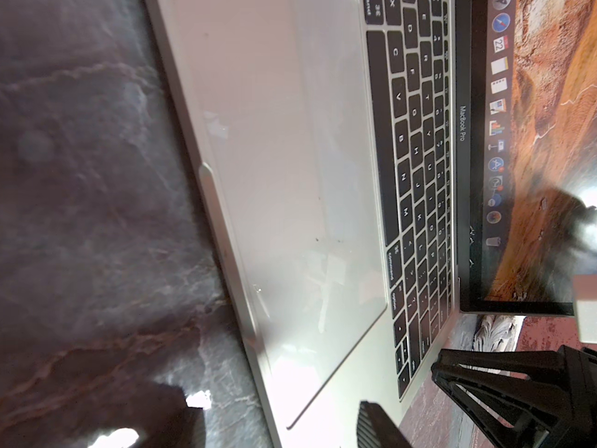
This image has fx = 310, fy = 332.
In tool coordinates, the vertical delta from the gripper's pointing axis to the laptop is 7.4 centimeters up.
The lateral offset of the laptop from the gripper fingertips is 6.1 centimeters right.
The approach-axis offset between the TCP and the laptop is 10.9 centimeters.
